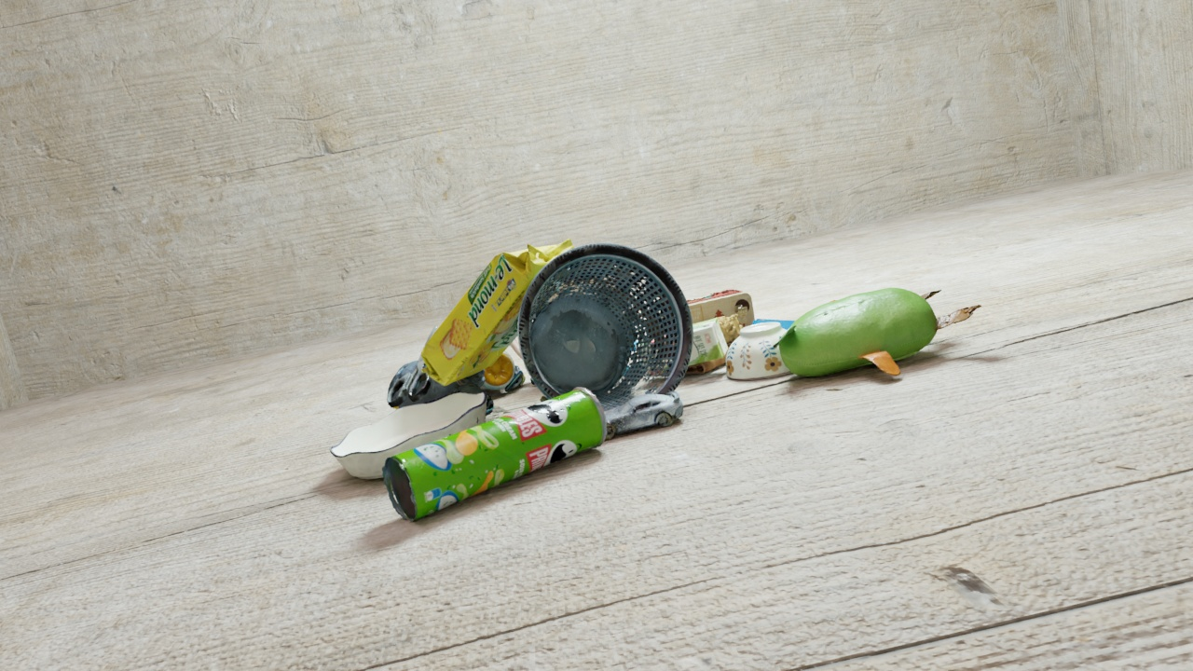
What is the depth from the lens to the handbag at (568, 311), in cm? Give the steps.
Opposite edges: (598, 254), (598, 377)
Real span parallel to the image plane: about 20.2 cm
Span in pixels = 377 - 254 = 123 px
Focal length: about 860 px
Distance = focal length * real span / span in pixels = 860 * 20.2 / 123 = 141.2 cm
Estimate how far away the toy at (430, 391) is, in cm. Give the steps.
Opposite edges: (388, 388), (482, 373)
Real span parallel to the image plane: about 14.7 cm
Span in pixels = sqrt((482 - 388)^2 + (388 - 373)^2) = 95 px
Distance = focal length * real span / span in pixels = 860 * 14.7 / 95 = 133.1 cm
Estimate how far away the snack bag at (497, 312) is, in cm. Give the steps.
Opposite edges: (551, 245), (440, 384)
Real span parallel to the image plane: about 24.7 cm
Span in pixels = sqrt((551 - 440)^2 + (384 - 245)^2) = 178 px
Distance = focal length * real span / span in pixels = 860 * 24.7 / 178 = 119.3 cm
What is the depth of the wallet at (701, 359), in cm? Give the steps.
Opposite edges: (686, 361), (724, 358)
Real span parallel to the image plane: about 5.9 cm
Span in pixels = sqrt((724 - 686)^2 + (361 - 358)^2) = 38 px
Distance = focal length * real span / span in pixels = 860 * 5.9 / 38 = 133.5 cm
